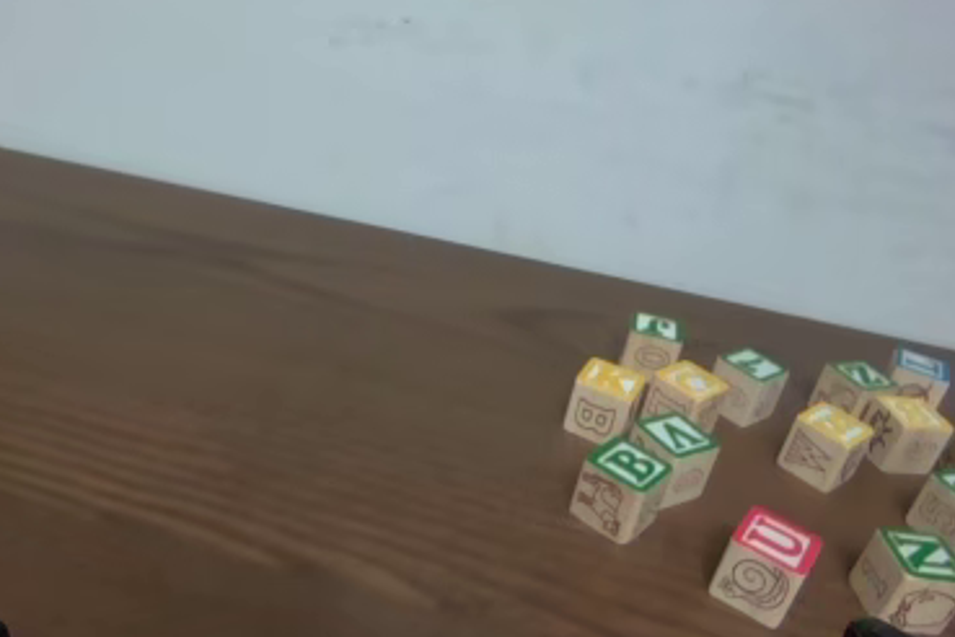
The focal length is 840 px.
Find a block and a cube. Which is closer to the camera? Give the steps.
Block: pixel (909, 578), depth ≈ 32.8 cm
Cube: pixel (821, 451), depth ≈ 41.4 cm
Compare the depths: 32.8 < 41.4
Answer: block
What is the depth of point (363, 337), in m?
0.487
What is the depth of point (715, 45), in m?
0.530
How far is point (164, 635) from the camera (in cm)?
29.2
